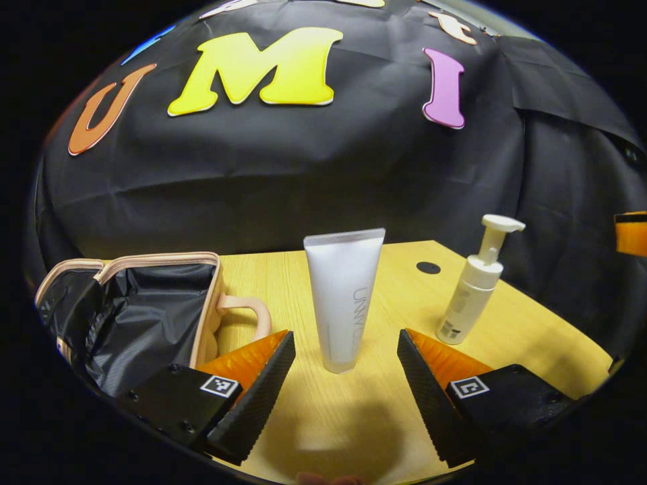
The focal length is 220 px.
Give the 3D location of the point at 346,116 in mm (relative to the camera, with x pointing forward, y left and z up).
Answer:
(359, -35, 289)

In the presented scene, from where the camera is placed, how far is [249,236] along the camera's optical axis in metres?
0.433

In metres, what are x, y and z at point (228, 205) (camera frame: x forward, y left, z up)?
(0.388, 0.191, 0.083)

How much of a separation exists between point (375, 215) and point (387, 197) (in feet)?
0.181

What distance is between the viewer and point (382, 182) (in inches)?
17.45

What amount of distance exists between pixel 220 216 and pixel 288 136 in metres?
0.220

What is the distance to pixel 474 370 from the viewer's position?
6.6 centimetres

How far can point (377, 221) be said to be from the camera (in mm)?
485

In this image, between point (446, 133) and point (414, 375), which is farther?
point (446, 133)

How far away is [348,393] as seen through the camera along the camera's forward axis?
162 mm

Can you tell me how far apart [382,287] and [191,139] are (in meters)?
0.473

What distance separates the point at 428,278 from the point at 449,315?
165mm

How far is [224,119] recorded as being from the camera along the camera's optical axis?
30.7 centimetres

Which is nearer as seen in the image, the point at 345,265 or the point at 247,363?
the point at 247,363

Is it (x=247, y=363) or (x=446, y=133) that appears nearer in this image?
(x=247, y=363)

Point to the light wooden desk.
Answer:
(354, 424)

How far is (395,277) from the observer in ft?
1.208

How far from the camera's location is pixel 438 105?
0.370 meters
